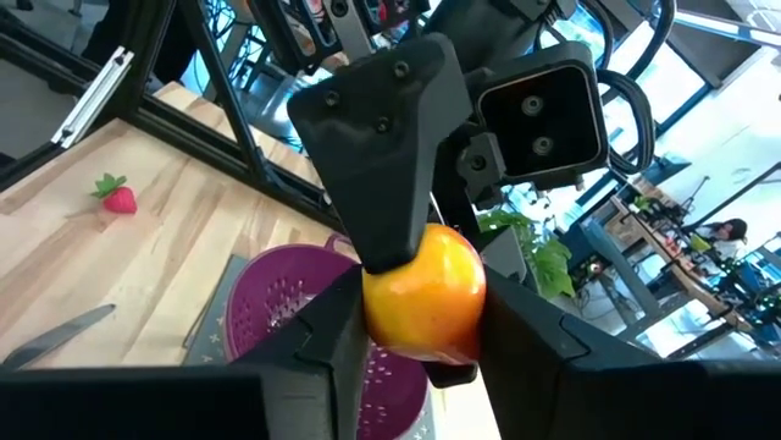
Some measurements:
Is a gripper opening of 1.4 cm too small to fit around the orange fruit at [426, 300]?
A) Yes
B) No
A
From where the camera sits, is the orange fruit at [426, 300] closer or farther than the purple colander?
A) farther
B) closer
B
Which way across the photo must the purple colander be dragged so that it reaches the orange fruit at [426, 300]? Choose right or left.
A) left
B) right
B
